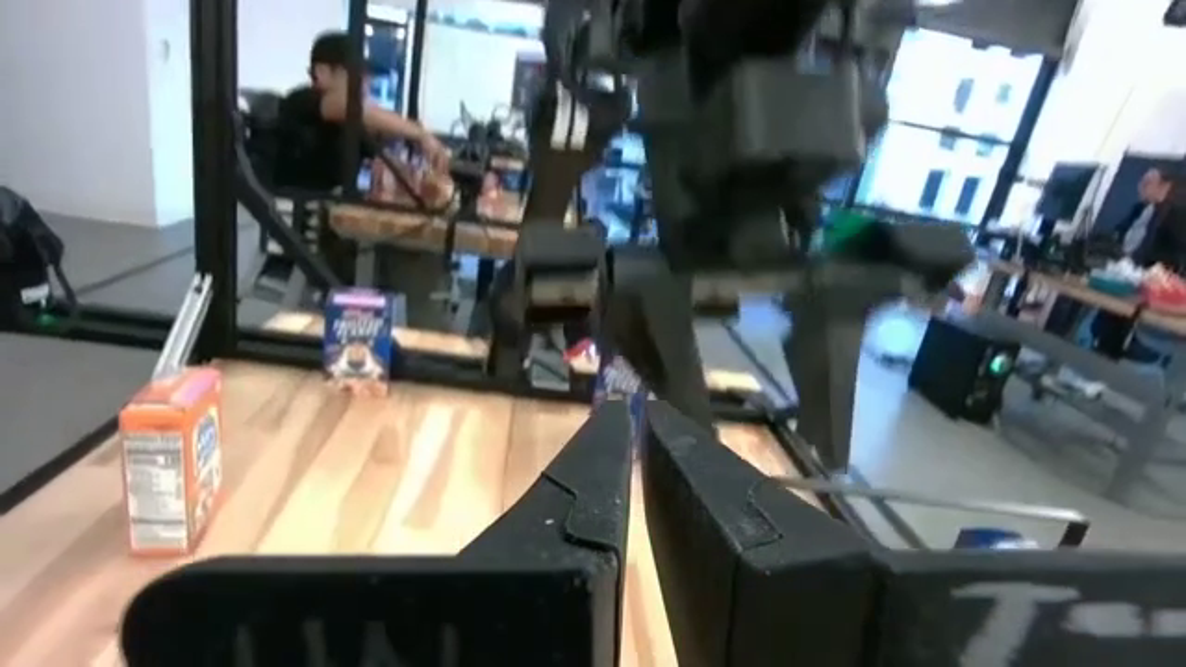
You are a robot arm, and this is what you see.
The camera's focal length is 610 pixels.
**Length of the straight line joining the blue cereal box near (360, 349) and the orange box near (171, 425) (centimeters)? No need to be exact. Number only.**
29

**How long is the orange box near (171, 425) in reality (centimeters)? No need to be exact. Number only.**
13

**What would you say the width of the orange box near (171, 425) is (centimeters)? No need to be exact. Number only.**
7

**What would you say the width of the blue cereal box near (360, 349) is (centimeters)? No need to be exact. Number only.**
7

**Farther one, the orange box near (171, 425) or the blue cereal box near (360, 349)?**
blue cereal box

